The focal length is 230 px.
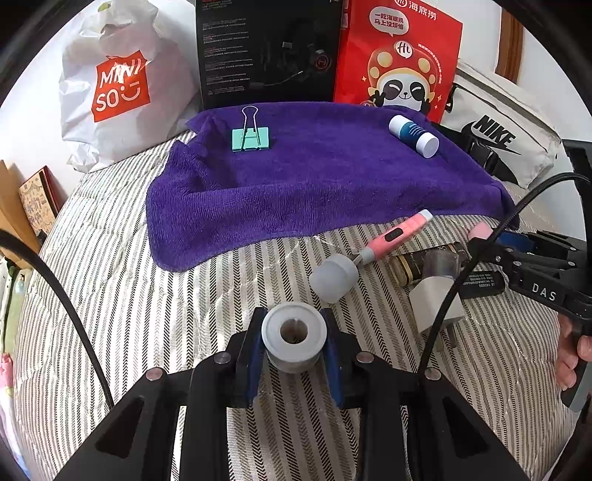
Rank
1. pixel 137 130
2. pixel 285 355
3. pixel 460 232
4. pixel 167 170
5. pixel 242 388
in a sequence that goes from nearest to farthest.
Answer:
1. pixel 242 388
2. pixel 285 355
3. pixel 167 170
4. pixel 460 232
5. pixel 137 130

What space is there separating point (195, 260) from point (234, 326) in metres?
0.05

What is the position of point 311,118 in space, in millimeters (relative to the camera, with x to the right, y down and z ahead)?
(27, -193, 274)

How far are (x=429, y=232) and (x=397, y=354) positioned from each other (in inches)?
4.50

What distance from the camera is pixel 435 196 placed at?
162mm

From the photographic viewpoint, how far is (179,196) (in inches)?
5.06

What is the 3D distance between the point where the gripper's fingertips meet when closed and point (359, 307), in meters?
0.04

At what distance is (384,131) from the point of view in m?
0.29

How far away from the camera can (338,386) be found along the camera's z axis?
0.07 metres

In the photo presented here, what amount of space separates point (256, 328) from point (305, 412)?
0.170 ft

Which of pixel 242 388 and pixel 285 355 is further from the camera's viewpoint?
pixel 285 355

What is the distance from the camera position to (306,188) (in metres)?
0.14

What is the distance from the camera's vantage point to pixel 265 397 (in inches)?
3.95

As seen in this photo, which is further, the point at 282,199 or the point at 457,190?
the point at 457,190

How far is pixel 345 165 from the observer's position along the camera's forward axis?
0.714ft

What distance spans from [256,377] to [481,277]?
0.573 ft

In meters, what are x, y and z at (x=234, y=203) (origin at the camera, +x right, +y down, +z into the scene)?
(-0.036, -0.033, 0.135)

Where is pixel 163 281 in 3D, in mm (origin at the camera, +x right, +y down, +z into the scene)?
(-89, 17, 139)

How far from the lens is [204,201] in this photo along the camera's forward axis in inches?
5.13

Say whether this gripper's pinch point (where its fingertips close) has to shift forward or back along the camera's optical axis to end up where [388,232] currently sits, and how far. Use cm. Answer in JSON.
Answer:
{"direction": "forward", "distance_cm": 2.0}

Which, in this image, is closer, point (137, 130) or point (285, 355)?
point (285, 355)

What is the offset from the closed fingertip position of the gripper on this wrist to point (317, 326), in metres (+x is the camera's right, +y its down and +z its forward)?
(0.011, -0.004, -0.035)

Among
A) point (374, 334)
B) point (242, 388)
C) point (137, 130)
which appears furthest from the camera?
point (137, 130)

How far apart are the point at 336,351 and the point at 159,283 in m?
0.12

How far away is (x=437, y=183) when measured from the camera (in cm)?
15.6

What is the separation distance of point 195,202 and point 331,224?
9.6 cm

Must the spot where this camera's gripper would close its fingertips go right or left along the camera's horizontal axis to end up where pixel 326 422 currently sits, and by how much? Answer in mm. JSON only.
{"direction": "right", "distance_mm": 17}
